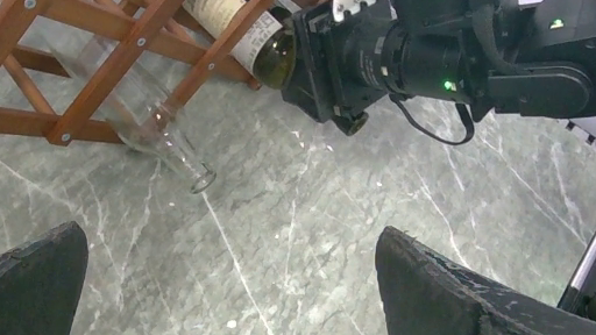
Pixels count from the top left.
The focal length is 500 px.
Counting pixel rows from the top of the image, which of the bottle located at 263,52 or the white label located at 215,1 has the lower row index?

the white label

Zoomed in at the bottom of this image and scrolling up, which of the white label located at 215,1 or the bottle located at 263,52 comes into view first?

the bottle

